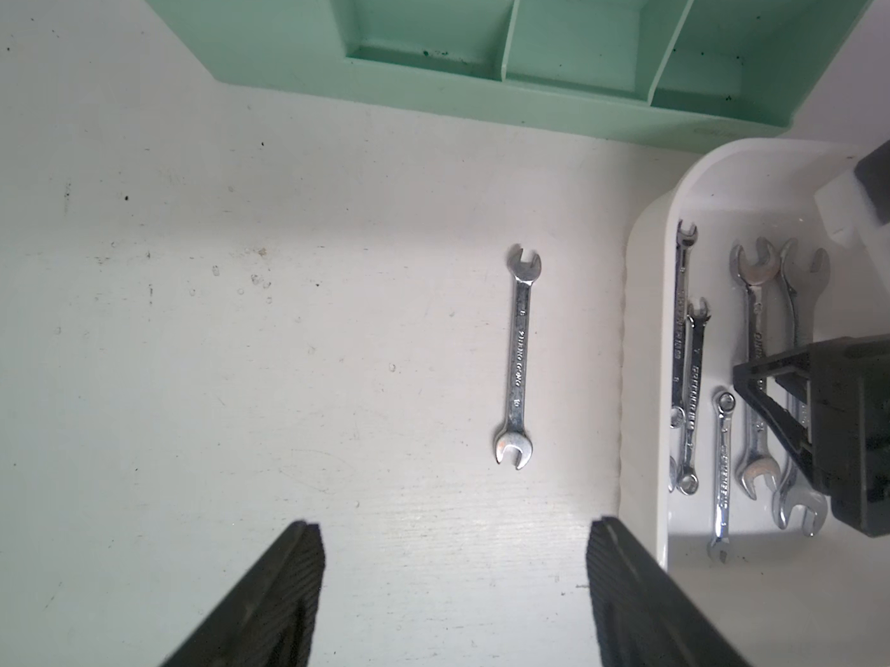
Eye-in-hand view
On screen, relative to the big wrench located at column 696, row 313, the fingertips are lower.
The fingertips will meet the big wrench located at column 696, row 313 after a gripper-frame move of 149 mm to the right, 42 mm down and 173 mm forward.
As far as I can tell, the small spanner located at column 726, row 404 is 270 mm from the camera.
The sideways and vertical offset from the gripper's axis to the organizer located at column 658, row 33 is 104 mm to the right and 102 mm up.
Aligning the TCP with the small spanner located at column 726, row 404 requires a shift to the right.
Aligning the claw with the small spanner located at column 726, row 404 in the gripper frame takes 168 mm to the right and 90 mm down.
